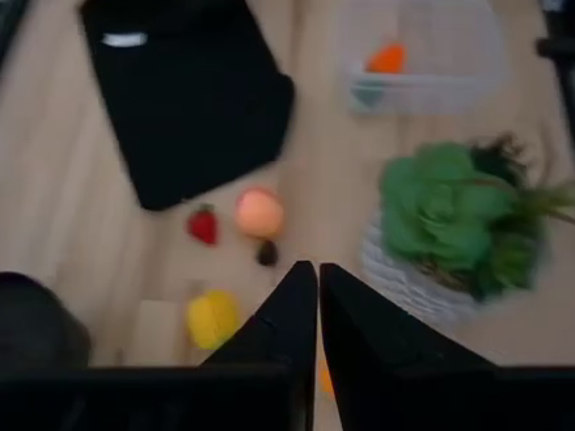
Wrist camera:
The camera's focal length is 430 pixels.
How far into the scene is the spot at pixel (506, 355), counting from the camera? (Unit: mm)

Close to 412 mm.

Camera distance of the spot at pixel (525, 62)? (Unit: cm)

Estimated at 54.4 cm.

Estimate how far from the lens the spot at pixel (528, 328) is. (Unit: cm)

Approximately 42.2 cm.

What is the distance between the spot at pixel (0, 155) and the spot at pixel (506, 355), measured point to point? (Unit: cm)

Estimated: 60.7 cm.

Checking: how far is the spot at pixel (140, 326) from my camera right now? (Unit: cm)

Somewhere near 42.8 cm.

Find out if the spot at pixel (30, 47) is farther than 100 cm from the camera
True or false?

False.

